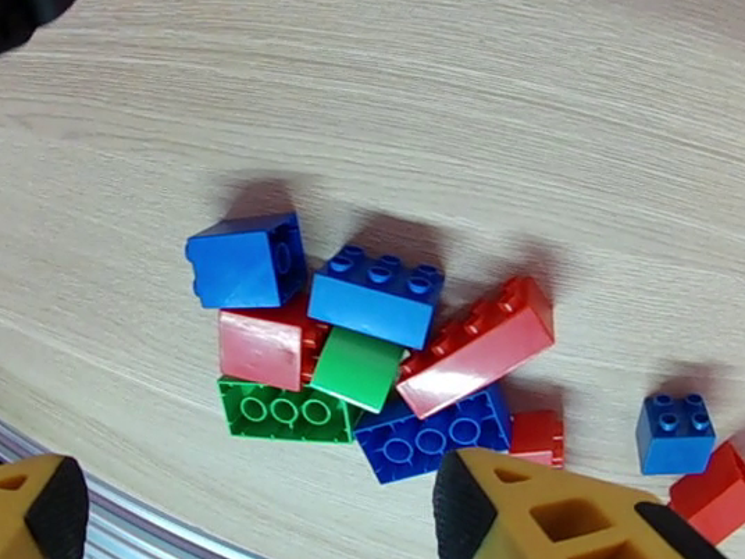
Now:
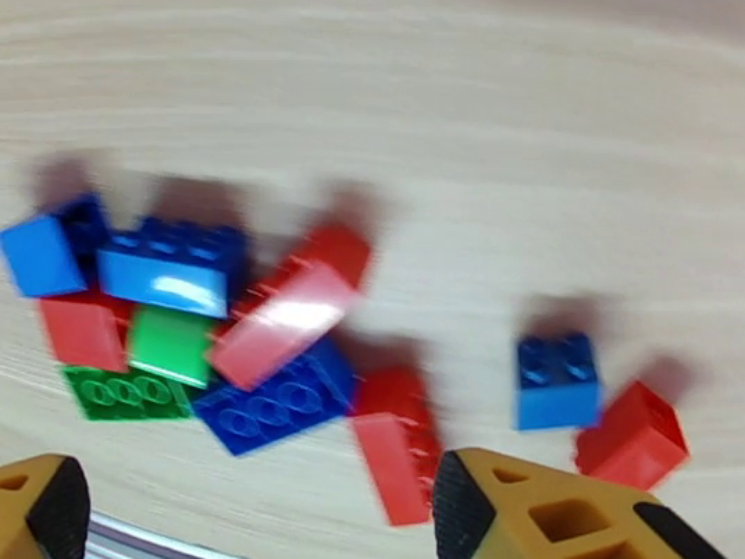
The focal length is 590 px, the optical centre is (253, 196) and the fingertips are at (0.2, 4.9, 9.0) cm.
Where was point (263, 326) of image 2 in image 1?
[456, 361]
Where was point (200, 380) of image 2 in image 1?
[375, 406]
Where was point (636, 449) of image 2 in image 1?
[724, 500]
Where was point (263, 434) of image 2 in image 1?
[412, 463]
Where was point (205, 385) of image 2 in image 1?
[378, 411]
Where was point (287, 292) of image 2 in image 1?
[489, 333]
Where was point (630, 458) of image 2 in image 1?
[718, 507]
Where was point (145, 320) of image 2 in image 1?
[330, 344]
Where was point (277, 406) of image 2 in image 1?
[442, 438]
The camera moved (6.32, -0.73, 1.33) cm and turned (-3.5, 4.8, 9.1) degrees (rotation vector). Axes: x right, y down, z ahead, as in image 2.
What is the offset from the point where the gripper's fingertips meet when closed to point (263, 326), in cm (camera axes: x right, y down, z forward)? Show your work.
In image 1: (456, 361)
Lens distortion: too large to triangulate
Depth by eye ≈ 19.7 cm
Right of the camera = (x - centre x) · depth / focal length = (263 - 253) · 19.7 / 590 = 0.3 cm
Down from the camera = (y - centre y) · depth / focal length = (326 - 196) · 19.7 / 590 = 4.3 cm
Offset = (right, down, depth) - fingertips = (0.3, 4.3, 19.7) - (0.2, 4.9, 9.0) = (0.1, -0.6, 10.7) cm
Between the fingers? no
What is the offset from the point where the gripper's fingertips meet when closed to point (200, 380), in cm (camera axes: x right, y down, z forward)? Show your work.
In image 1: (375, 406)
Lens distortion: too large to triangulate
Depth by eye ≈ 21.6 cm
Right of the camera ≈ -2.0 cm
Down from the camera ≈ 7.0 cm
Offset = (right, down, depth) - fingertips = (-2.0, 7.0, 21.6) - (0.2, 4.9, 9.0) = (-2.2, 2.1, 12.6) cm
Between the fingers? no
